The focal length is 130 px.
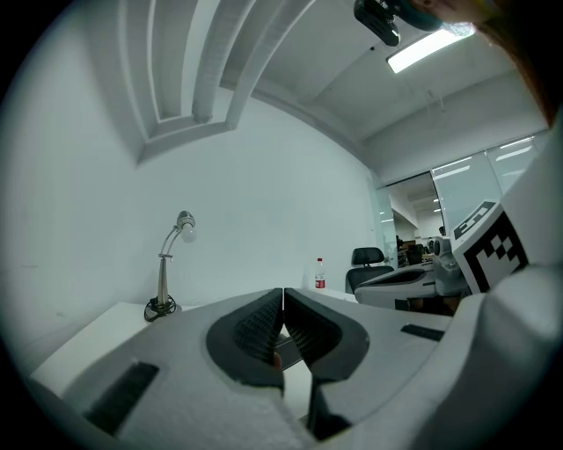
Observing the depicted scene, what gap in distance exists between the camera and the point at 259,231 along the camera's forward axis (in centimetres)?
78.3

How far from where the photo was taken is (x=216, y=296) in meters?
0.592

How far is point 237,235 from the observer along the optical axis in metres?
0.711

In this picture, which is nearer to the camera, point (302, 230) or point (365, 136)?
point (302, 230)

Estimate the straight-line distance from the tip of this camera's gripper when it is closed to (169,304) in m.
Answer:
0.591

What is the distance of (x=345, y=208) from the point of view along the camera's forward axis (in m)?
1.303

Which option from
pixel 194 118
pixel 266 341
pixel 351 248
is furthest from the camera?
pixel 351 248

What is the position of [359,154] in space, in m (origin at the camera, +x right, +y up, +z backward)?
(1.516, 1.372, -2.215)

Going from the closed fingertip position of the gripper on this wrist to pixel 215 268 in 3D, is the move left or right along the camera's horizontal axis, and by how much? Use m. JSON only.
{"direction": "left", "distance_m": 0.345}

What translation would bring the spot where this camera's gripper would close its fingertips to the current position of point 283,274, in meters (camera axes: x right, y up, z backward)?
(0.003, -0.269, -0.702)

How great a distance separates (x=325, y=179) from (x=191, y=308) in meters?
1.394

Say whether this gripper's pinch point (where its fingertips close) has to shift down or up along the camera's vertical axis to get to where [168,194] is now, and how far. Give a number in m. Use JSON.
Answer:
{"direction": "up", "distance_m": 0.206}

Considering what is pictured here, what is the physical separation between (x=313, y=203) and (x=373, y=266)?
0.925 metres

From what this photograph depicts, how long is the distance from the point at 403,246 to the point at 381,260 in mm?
3979

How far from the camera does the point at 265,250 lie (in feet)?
2.552

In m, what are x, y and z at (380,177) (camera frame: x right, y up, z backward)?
(1.937, 0.909, -2.189)

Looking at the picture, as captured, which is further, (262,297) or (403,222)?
(403,222)

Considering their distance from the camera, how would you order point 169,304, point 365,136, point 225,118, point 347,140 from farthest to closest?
point 365,136 → point 347,140 → point 225,118 → point 169,304

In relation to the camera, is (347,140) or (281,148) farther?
(347,140)

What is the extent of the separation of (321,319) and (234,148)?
975 mm

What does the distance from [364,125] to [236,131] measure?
2.836 m

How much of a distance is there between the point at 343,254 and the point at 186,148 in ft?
4.827

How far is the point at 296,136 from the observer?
113.0 centimetres

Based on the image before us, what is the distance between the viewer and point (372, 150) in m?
2.398

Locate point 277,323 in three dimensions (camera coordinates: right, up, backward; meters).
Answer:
(-0.004, -0.080, -0.092)

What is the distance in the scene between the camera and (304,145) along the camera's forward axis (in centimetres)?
116.8

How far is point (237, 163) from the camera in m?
0.784
